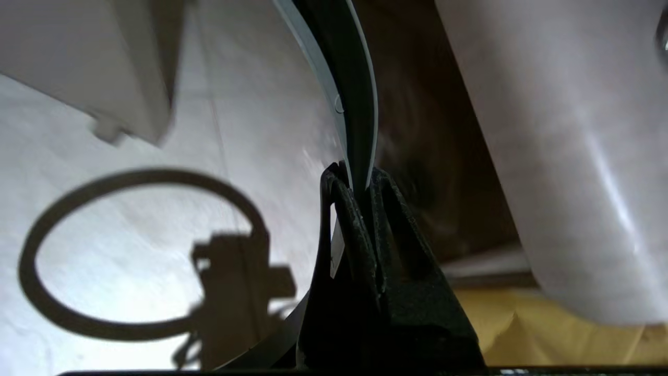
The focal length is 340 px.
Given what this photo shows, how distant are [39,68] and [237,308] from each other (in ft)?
1.275

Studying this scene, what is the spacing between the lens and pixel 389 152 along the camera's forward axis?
531 mm

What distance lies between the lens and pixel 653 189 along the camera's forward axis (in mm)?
195

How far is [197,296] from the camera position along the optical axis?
0.457 m

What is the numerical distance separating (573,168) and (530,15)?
10.5 cm

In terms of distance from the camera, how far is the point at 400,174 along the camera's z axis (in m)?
0.530

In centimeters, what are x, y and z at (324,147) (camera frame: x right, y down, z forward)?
(-1.7, -7.2, 57.9)

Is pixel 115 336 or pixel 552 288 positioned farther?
pixel 115 336

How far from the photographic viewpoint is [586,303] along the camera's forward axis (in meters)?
0.206

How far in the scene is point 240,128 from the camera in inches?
21.28

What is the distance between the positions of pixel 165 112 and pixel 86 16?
8.50 inches

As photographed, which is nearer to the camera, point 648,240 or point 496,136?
point 648,240

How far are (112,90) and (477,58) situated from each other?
0.396 m

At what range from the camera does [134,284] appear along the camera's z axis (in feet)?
1.432

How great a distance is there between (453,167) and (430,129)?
7.8cm

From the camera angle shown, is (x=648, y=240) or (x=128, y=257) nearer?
(x=648, y=240)

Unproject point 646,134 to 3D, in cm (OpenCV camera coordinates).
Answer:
(19.3, -3.4, 20.4)

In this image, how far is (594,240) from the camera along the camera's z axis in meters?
0.198

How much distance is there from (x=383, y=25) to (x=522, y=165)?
0.564 meters

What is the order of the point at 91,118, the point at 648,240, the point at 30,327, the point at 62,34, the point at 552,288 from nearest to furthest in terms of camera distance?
the point at 648,240, the point at 552,288, the point at 62,34, the point at 30,327, the point at 91,118

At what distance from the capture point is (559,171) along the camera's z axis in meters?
0.209

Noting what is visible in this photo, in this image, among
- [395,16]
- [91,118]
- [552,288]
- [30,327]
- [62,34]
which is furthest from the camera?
[395,16]

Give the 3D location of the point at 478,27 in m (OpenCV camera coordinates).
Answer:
(0.106, -0.118, 0.243)
